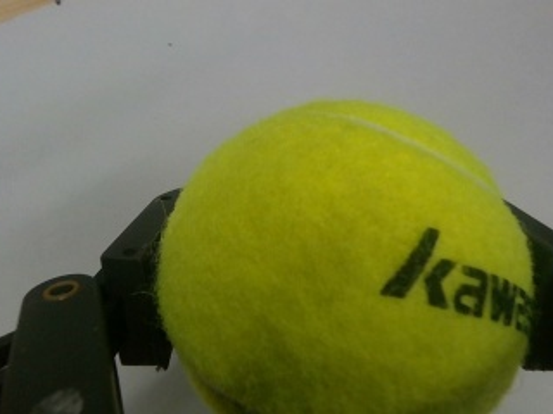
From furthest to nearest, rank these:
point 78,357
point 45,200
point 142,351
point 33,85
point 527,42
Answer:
1. point 527,42
2. point 33,85
3. point 45,200
4. point 142,351
5. point 78,357

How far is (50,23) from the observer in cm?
17.6

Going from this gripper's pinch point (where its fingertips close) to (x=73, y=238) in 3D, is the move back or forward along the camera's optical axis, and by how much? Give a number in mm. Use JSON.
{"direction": "forward", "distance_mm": 25}

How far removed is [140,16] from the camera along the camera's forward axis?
0.609ft

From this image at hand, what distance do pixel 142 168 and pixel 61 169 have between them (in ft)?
0.10

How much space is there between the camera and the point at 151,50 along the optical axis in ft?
0.58

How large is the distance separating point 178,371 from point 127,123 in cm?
10.1

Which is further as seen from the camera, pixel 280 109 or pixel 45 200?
pixel 280 109

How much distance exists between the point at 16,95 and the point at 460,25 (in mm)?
233

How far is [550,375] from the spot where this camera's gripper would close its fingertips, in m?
0.10

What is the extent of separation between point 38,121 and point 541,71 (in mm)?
258

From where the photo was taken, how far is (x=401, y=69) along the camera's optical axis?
7.66 inches

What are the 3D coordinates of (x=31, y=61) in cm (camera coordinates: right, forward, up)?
(-10.7, 16.6, 6.4)

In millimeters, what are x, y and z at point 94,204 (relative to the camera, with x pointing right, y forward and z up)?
(-69, 143, 1)

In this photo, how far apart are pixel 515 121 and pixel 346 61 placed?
0.09 m

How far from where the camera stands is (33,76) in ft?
0.53

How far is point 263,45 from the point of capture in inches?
7.42

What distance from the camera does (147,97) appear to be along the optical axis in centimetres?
16.6

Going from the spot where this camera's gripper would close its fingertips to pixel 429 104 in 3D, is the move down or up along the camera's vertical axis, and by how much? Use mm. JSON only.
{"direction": "up", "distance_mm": 54}

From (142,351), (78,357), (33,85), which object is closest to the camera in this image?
(78,357)

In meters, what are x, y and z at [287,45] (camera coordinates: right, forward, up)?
(0.006, 0.191, 0.082)

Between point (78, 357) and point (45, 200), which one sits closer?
point (78, 357)

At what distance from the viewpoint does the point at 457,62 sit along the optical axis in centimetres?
20.3

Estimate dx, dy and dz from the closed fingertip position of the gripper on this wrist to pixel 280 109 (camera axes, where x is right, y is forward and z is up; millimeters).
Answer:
(-10, 62, 47)

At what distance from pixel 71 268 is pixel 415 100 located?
0.17 meters

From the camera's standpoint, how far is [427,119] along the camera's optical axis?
18.2 cm

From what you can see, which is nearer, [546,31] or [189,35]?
[189,35]
